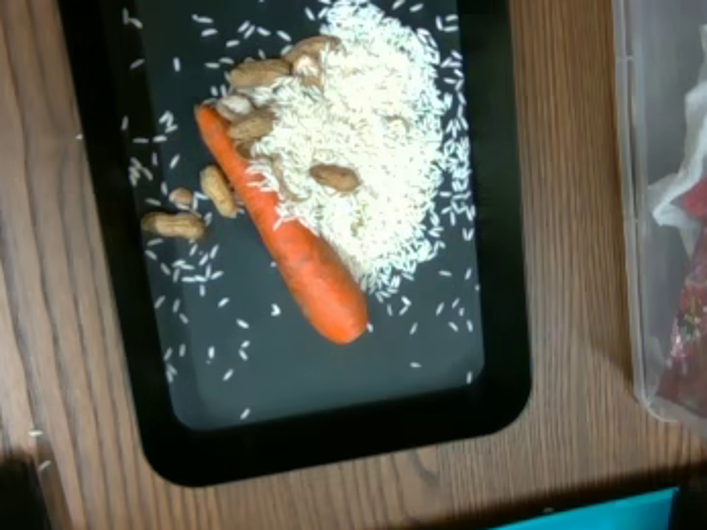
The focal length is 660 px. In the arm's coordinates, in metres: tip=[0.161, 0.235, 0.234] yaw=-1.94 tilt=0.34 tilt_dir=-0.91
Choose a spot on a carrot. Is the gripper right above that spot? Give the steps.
Carrot: at (324, 290)
Spot straight below the gripper: (268, 259)
Offset right in the image ≈ 0.025 m
Offset up in the image ≈ -0.012 m
Image right, in the arm's axes = (cos(yaw), sin(yaw)) = (cos(-1.94), sin(-1.94)) = (-0.361, -0.933)
Image up, in the arm's axes = (-sin(yaw), cos(yaw)) = (0.933, -0.361)
Move = offset right * image right + offset up * image up = 0.025 * (-0.361, -0.933) + (-0.012) * (0.933, -0.361) = (-0.020, -0.019) m
New position = tip + move = (0.161, 0.235) + (-0.020, -0.019) = (0.141, 0.216) m
Distance to move = sqrt((-0.020)^2 + (-0.019)^2) = 0.028 m
Lined up (within 0.02 m)? 0.028 >= 0.02, so no
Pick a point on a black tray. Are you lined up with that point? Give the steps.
Black tray: at (316, 402)
Spot straight below the gripper: (268, 259)
Offset right in the image ≈ 0.024 m
Offset up in the image ≈ -0.076 m
Image right, in the arm's axes = (cos(yaw), sin(yaw)) = (cos(-1.94), sin(-1.94)) = (-0.361, -0.933)
Image up, in the arm's axes = (-sin(yaw), cos(yaw)) = (0.933, -0.361)
Move = offset right * image right + offset up * image up = 0.024 * (-0.361, -0.933) + (-0.076) * (0.933, -0.361) = (-0.080, 0.005) m
New position = tip + move = (0.161, 0.235) + (-0.080, 0.005) = (0.081, 0.240) m
Distance to move = sqrt((-0.080)^2 + 0.005^2) = 0.080 m
Lined up (within 0.02 m)? 0.080 >= 0.02, so no
